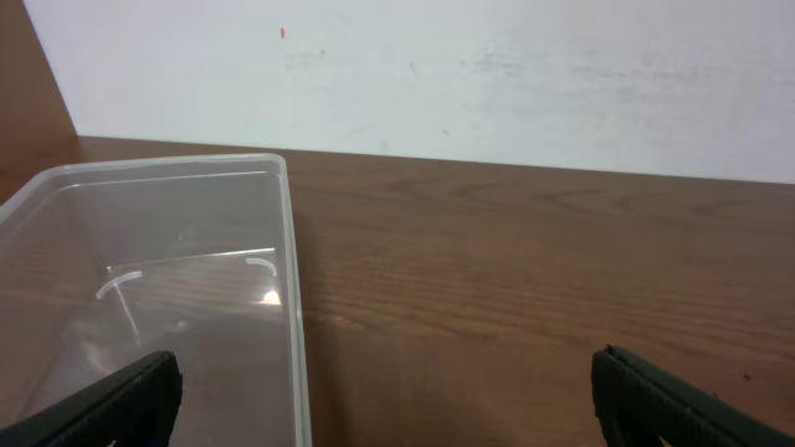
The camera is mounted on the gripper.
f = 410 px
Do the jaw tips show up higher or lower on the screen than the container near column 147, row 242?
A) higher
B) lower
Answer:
B
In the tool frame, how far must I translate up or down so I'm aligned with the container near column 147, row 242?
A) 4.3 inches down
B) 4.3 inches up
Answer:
A
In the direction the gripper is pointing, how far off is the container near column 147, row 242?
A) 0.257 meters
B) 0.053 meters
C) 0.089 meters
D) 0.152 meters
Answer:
A
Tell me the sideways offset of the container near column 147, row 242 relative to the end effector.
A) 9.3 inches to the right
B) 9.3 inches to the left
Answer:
B
